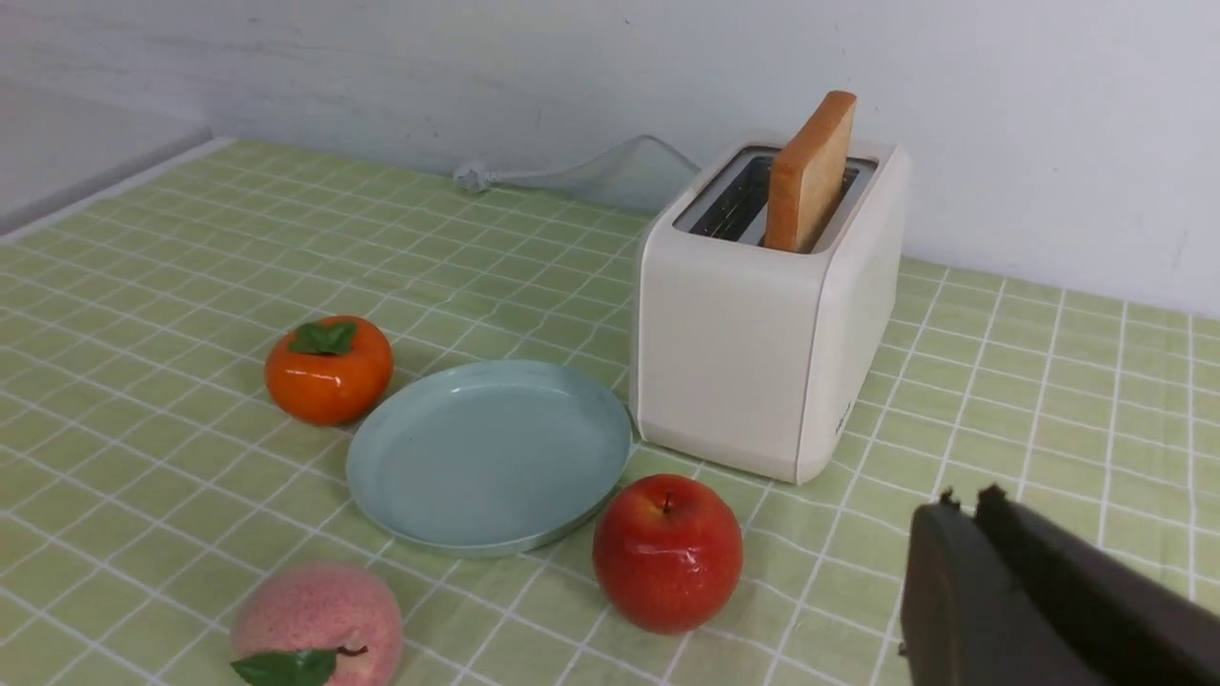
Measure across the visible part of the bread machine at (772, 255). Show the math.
Real span ≈ 21.8 cm
Edges: (716, 462), (811, 116)
Span in the image = √((811 - 716)² + (462 - 116)²) = 359 px
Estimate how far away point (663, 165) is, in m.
0.893
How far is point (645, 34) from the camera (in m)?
0.823
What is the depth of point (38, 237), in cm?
94.7
